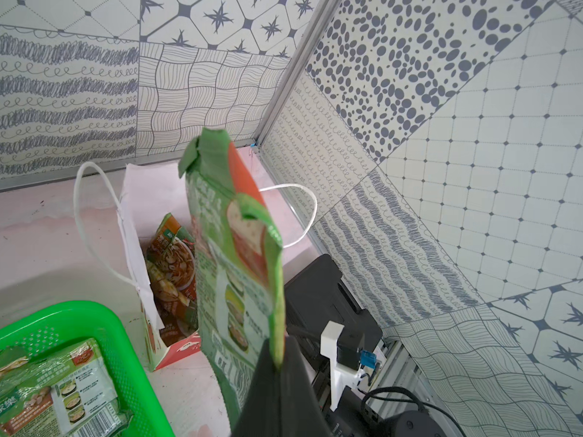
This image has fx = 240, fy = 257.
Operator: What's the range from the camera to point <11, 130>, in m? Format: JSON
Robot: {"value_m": 0.378}
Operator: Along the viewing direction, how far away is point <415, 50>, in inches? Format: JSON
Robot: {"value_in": 19.0}
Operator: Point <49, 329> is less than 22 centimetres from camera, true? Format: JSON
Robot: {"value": false}
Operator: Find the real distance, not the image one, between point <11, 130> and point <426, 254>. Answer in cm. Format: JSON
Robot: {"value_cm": 83.3}
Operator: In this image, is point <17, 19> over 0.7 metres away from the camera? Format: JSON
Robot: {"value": false}
